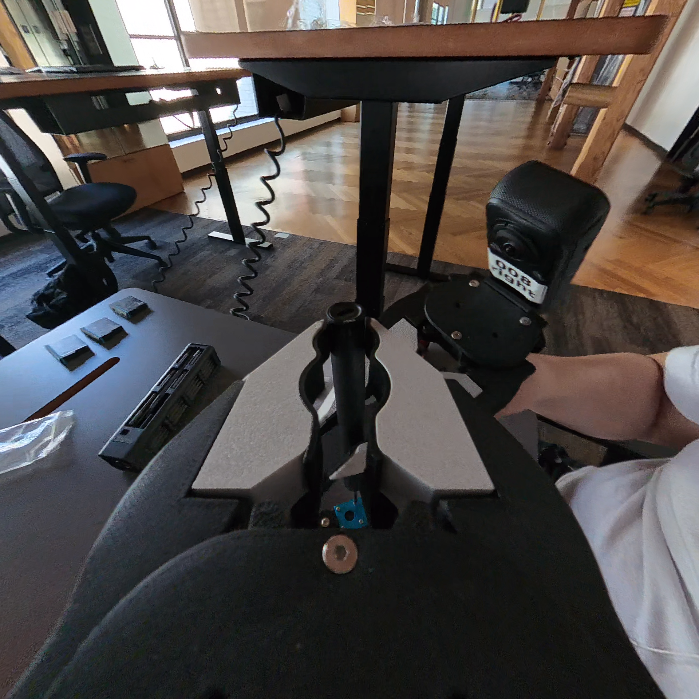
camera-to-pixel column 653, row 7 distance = 6.7 ft
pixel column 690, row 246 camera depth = 7.1 ft
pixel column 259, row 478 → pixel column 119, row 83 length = 5.1 ft
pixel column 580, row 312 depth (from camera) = 5.4 ft
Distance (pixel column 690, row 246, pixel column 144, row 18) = 17.4 ft
